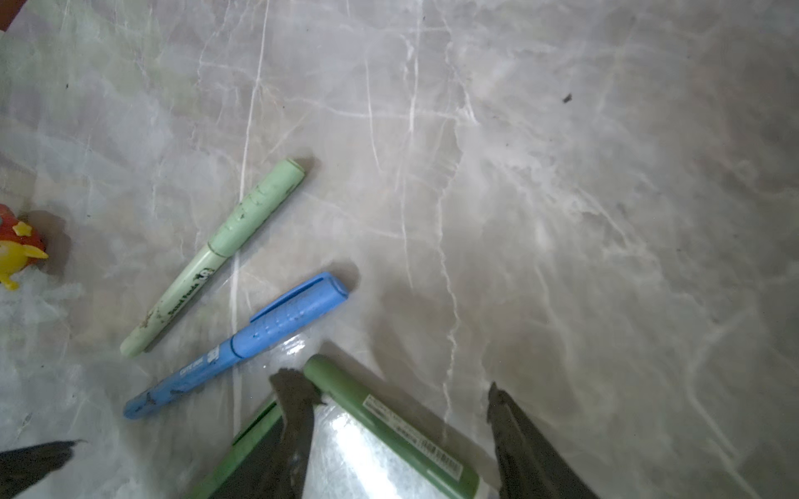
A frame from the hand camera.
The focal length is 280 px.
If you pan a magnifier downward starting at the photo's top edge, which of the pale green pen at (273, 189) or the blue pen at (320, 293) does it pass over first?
the pale green pen
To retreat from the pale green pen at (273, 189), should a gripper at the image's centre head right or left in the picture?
right
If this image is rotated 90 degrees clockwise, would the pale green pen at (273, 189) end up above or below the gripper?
above
